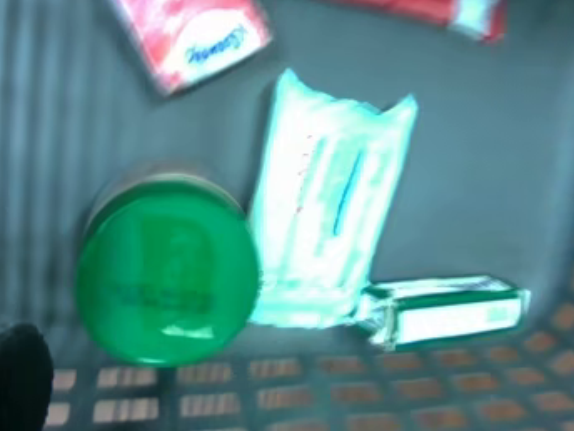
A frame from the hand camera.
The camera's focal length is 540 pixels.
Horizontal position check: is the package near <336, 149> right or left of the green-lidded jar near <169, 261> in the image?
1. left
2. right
2. right
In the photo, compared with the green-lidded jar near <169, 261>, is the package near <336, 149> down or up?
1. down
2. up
2. up
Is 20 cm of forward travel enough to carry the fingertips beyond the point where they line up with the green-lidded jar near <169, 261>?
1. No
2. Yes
2. Yes
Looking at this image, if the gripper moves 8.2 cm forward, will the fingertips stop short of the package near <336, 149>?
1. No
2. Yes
2. Yes
